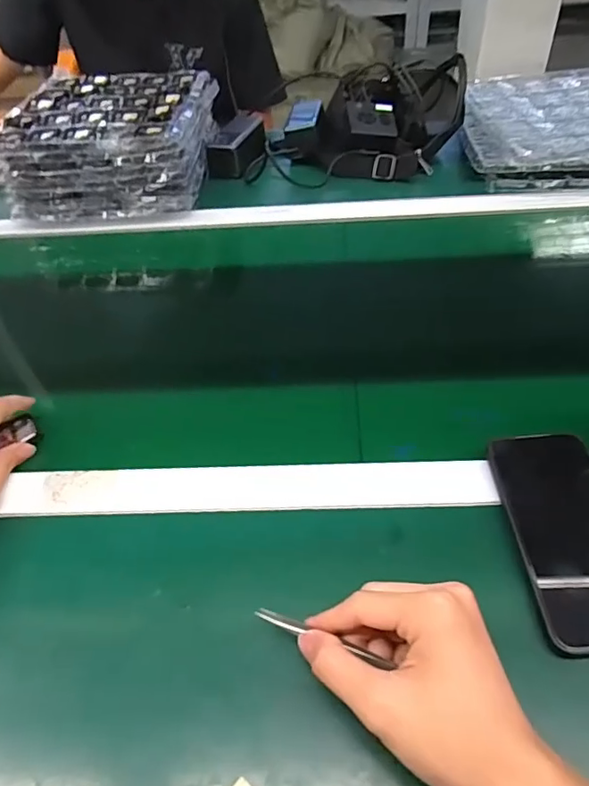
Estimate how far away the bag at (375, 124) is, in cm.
83.4
